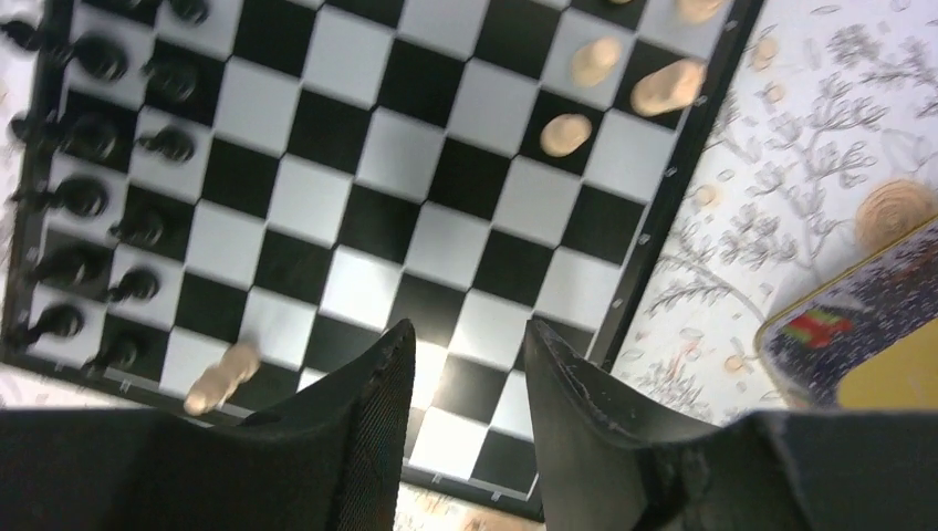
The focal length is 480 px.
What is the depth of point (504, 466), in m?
0.24
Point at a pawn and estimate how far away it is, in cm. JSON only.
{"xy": [138, 287], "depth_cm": 21.4}
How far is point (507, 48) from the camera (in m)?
0.20
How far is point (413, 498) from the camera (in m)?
0.26
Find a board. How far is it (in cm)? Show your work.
Position in the image: (373, 205)
Edge pixels: (36, 80), (652, 263)
Size in pixels = sqrt((652 - 36)^2 + (263 - 80)^2) = 643 px
Physical size: about 28.0 cm
Distance = focal length * physical size / size in pixels = 480 * 28.0 / 643 = 20.9 cm
